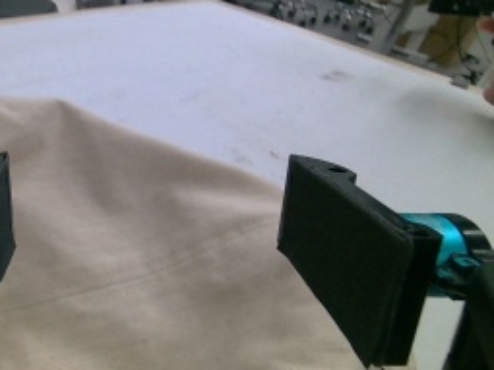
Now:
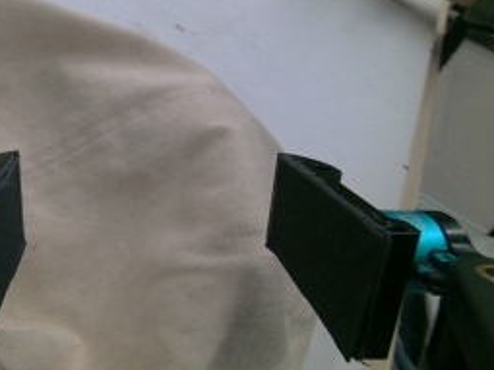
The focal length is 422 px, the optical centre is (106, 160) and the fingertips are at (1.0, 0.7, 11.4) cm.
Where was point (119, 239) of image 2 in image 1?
[217, 343]
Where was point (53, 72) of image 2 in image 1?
[166, 196]
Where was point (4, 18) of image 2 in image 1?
[133, 154]
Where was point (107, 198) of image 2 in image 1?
[207, 305]
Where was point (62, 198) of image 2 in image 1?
[169, 301]
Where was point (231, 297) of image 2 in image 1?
out of view
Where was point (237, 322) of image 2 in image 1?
out of view
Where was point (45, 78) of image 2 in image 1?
[160, 200]
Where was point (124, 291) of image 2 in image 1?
out of view
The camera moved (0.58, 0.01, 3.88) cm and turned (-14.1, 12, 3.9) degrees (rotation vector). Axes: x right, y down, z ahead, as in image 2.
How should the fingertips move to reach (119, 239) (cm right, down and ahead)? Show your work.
Same point in image 1: (217, 343)
Lens distortion: small, but the parallax is too slight for a reliable depth
Estimated depth ≈ 14.8 cm
Right of the camera = (x − centre x) × depth ÷ focal length = (119 − 106) × 14.8 ÷ 422 = 0.5 cm
Down from the camera = (y − centre y) × depth ÷ focal length = (239 − 160) × 14.8 ÷ 422 = 2.8 cm
Offset = (right, down, depth) − fingertips = (0.5, 2.8, 14.8) − (1.0, 0.7, 11.4) = (-0.5, 2.1, 3.4) cm
If I closed now, would that point be between the fingertips? no
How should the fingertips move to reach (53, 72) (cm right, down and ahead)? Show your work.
Same point in image 1: (166, 196)
Lens distortion: small
With the camera's turn undone = (166, 196) rotated by (14.1, -12, -3.9) degrees = (76, 90)
Parallax in x = 76 − 53 = 23 px
Pixels from centre = 76 − 106 = -30 px
Depth = (focal length × move right − pixels from centre × move ahead) ÷ parallax = (422 × 0.58 − (-30) × 3.88) ÷ 23 = (244.76 − (-116.4)) ÷ 23 = 361.16 ÷ 23 = 15.7 cm
Right of the camera = (x − centre x) × depth ÷ focal length = (53 − 106) × 15.7 ÷ 422 = -2.0 cm
Down from the camera = (y − centre y) × depth ÷ focal length = (72 − 160) × 15.7 ÷ 422 = -3.3 cm
Offset = (right, down, depth) − fingertips = (-2.0, -3.3, 15.7) − (1.0, 0.7, 11.4) = (-3.0, -4.0, 4.3) cm
If I closed now, would that point be between the fingertips? no
